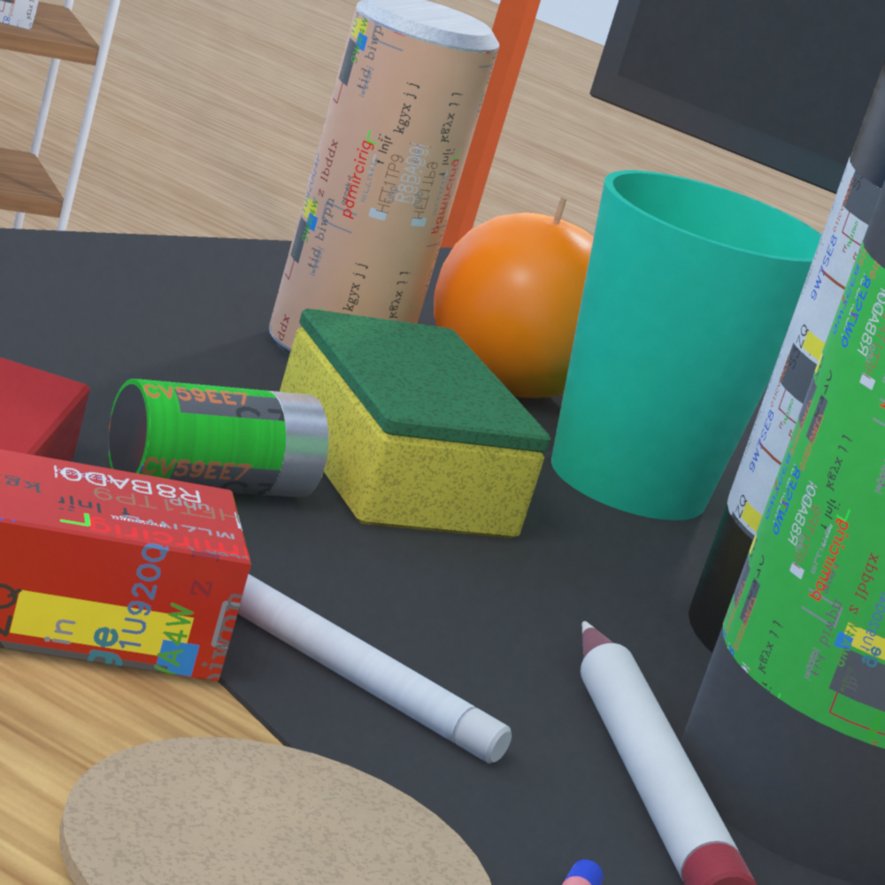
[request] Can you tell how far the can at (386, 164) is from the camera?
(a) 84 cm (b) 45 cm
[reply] a
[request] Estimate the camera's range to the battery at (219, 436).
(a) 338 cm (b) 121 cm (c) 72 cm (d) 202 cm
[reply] c
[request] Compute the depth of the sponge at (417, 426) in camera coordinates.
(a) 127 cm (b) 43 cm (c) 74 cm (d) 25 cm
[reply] c
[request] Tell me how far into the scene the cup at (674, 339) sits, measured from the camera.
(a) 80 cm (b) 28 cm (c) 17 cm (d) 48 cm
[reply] a
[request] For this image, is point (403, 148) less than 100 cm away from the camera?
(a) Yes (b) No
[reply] a
